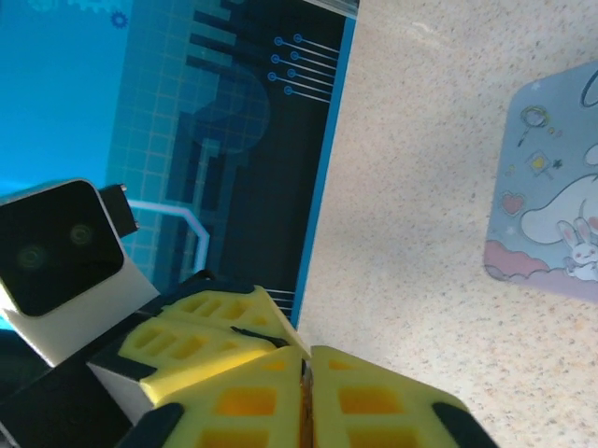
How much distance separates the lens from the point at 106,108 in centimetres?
66.9

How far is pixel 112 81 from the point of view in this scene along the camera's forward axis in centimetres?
66.8

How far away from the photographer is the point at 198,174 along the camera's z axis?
0.734 metres

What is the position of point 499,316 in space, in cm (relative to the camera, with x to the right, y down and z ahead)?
(17.1, 7.7, 31.2)

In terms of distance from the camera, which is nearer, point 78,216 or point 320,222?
point 78,216

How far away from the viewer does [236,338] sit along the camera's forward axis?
104 millimetres

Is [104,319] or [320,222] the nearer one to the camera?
[104,319]

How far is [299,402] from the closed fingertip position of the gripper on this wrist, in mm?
27

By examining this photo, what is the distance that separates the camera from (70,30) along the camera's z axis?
0.638 meters

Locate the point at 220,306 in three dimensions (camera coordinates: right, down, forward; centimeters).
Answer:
(-2.9, 2.8, 13.0)

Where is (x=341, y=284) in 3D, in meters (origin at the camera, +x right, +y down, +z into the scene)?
(0.067, 0.092, 0.598)

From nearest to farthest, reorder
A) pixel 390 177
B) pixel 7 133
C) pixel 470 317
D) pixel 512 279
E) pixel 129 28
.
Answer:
pixel 512 279 < pixel 470 317 < pixel 390 177 < pixel 7 133 < pixel 129 28

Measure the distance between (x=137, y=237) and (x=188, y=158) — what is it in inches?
7.24

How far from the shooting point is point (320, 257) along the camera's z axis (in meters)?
0.695

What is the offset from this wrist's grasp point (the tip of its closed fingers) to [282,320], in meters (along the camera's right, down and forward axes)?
(-0.007, -0.006, 0.019)

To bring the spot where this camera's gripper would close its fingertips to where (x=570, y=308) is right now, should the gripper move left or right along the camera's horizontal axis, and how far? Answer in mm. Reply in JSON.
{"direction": "right", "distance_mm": 192}

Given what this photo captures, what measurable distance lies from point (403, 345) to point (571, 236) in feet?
0.879

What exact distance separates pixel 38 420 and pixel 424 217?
39.4 cm

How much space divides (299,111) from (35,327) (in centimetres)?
72.1

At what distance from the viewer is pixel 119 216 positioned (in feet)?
0.523

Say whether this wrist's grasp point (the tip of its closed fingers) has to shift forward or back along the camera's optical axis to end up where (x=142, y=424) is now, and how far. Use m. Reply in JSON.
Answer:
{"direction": "back", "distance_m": 0.035}

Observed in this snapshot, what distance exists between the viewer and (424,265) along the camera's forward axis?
41.4cm

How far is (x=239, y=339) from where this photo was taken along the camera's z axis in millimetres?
103

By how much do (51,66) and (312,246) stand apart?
572 mm

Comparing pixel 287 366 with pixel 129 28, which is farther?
pixel 129 28

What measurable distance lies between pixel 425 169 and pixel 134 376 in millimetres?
408

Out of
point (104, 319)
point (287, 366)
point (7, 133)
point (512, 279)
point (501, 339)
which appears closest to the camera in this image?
point (287, 366)
